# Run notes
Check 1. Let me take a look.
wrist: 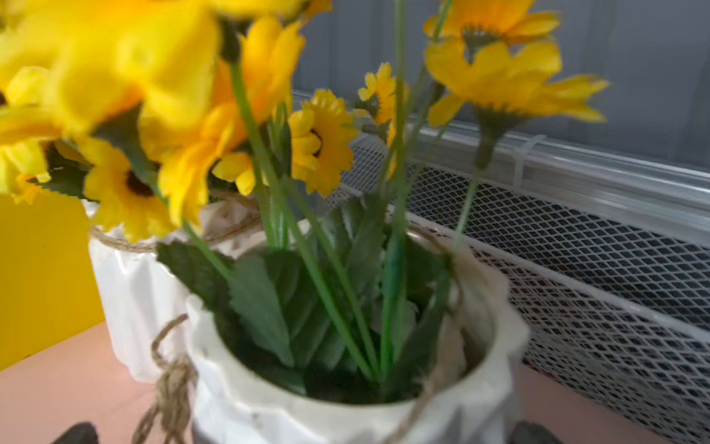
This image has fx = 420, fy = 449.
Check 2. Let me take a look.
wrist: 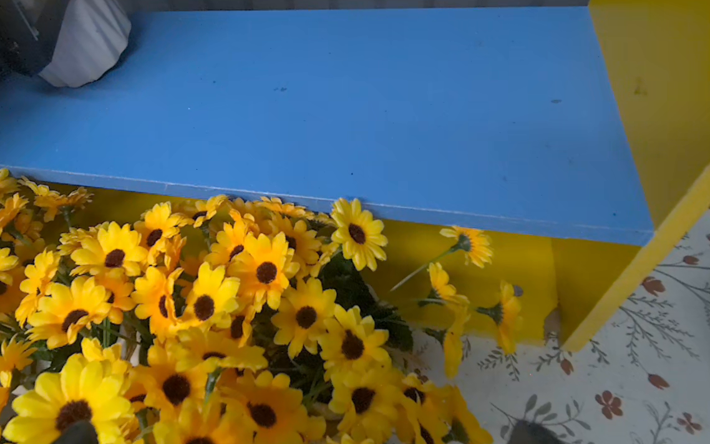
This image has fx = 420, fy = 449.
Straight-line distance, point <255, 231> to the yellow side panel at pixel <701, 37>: 22.6 centimeters.
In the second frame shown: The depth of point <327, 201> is 24.6 centimeters.
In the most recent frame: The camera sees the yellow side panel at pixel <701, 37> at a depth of 20.1 centimeters.
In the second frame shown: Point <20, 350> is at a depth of 19.1 centimeters.
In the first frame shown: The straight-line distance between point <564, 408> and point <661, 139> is 18.1 centimeters.
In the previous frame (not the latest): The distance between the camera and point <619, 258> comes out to 25.8 centimeters.
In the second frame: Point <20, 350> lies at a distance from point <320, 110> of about 21.7 centimeters.
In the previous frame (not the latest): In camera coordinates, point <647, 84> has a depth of 27.1 centimeters.
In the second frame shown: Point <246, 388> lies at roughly 17.9 centimeters from the camera.
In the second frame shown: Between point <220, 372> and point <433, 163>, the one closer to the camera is point <220, 372>.
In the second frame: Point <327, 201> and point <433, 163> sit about 6.8 centimeters from each other.
